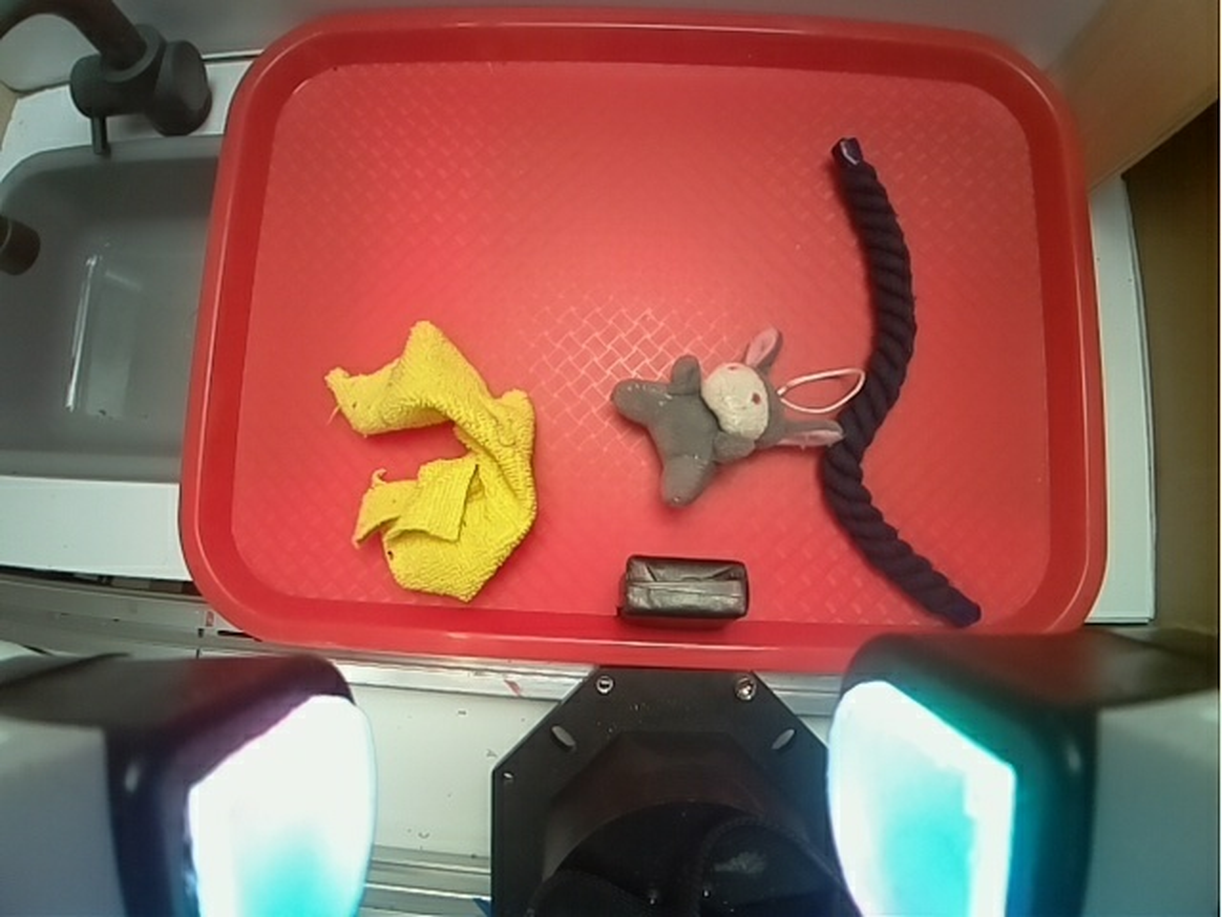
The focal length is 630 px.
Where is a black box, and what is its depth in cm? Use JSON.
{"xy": [682, 591], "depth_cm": 24.4}
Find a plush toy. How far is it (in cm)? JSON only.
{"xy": [711, 411], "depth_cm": 25.8}
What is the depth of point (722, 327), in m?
0.291
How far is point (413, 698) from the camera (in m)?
0.281
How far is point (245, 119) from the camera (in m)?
0.296
